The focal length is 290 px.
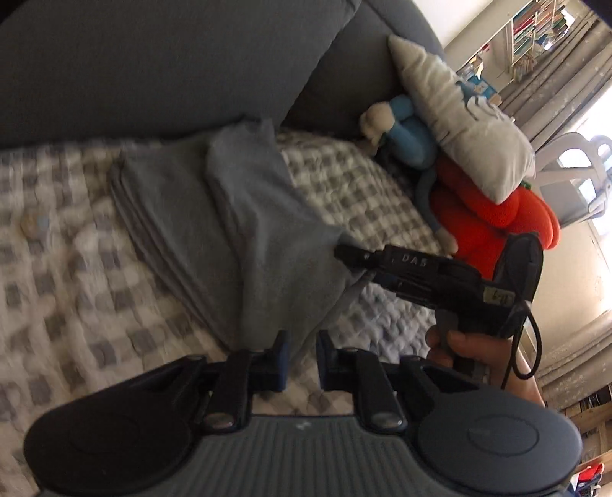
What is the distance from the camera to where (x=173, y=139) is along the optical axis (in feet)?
0.87

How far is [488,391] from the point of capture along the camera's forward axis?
0.06 metres

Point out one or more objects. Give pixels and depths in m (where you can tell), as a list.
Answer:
- checked quilt (77, 291): 0.140 m
- blue plush toy (406, 126)
- orange cushion (495, 221): 0.461 m
- white pillow (459, 115): 0.403 m

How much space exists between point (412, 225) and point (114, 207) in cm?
44.6

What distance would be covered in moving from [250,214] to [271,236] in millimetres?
26

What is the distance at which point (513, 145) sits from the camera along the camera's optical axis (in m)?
0.41

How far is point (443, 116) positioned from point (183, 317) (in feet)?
1.67

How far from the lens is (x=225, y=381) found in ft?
0.25

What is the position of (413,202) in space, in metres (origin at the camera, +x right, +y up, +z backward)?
(0.240, 0.144, -0.570)

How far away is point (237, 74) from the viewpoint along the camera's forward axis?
24.4cm

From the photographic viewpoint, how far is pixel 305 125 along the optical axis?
0.45 metres

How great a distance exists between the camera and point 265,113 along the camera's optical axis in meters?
0.32

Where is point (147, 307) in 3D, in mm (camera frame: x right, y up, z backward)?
(-107, -27, -176)

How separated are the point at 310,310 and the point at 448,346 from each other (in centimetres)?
11.5

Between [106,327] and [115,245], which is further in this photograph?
[115,245]

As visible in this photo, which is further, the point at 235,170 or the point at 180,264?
the point at 235,170

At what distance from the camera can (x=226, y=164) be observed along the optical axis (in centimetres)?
25.1

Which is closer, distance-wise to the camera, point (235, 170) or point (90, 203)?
point (90, 203)
